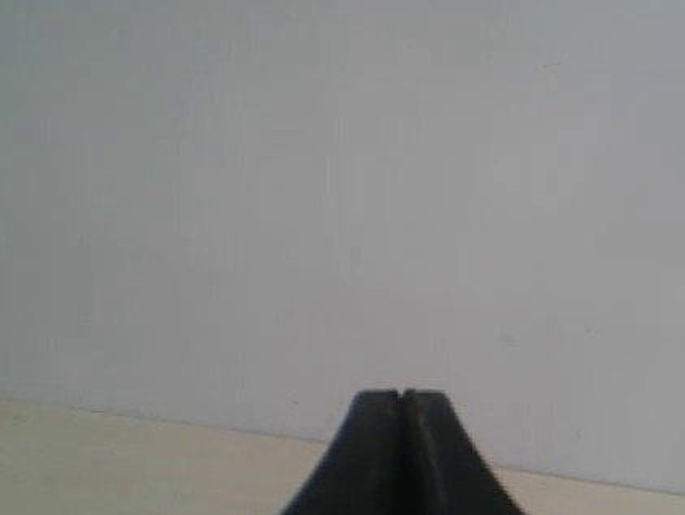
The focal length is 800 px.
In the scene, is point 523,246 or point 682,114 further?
point 523,246

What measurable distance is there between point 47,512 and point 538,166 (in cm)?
43.9

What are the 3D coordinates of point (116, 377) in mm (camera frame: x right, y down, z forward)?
(-192, 102, 705)

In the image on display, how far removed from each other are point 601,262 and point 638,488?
22.7cm

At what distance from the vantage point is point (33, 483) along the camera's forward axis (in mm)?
620

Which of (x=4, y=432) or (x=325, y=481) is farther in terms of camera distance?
(x=4, y=432)

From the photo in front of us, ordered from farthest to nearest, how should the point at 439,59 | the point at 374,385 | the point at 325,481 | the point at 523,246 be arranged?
1. the point at 374,385
2. the point at 523,246
3. the point at 439,59
4. the point at 325,481

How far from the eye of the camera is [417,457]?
95mm

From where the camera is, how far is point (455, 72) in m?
0.59

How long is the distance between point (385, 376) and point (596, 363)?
0.593ft

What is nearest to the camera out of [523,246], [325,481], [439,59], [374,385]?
[325,481]

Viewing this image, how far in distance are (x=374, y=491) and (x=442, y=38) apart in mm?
530

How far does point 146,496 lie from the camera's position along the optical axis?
2.043ft

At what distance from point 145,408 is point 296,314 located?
0.16 m

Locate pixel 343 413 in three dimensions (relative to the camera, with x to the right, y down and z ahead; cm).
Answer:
(0.1, 13.6, 70.6)

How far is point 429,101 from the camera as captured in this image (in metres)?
0.60

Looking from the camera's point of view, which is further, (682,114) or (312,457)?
(312,457)

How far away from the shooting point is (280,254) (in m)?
0.65

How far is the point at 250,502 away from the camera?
630 mm

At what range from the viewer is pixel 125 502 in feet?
2.01

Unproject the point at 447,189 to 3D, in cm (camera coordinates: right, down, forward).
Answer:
(8.2, -5.4, 62.3)

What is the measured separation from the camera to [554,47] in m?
0.58

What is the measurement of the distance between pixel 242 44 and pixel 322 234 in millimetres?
158
